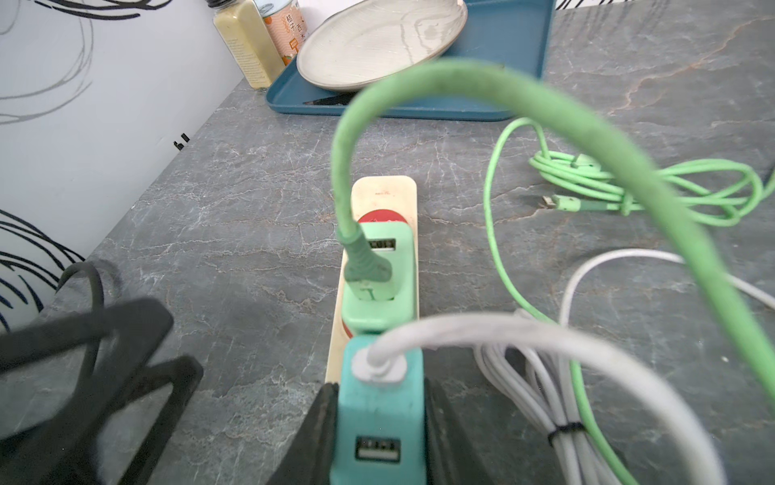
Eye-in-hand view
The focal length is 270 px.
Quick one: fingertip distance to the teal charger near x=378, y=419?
2.1 cm.
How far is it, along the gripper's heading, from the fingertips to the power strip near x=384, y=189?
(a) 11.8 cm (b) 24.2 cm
a
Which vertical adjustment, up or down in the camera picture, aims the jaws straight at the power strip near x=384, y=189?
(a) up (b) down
a
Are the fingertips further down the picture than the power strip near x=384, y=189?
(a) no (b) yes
b
